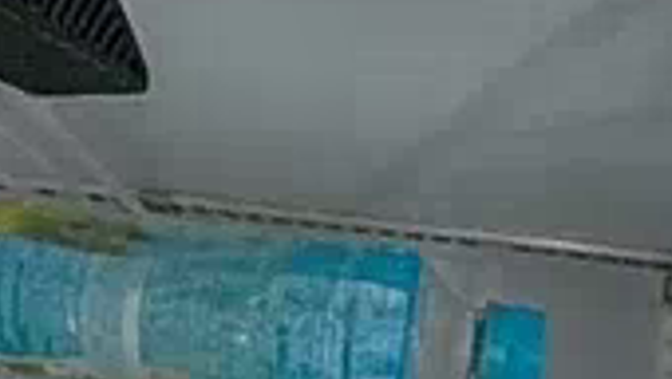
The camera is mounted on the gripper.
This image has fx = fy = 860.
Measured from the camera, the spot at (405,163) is 14.6 inches away.
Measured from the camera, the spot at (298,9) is 11.0 inches away.
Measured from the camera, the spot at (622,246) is 16.4 inches away.
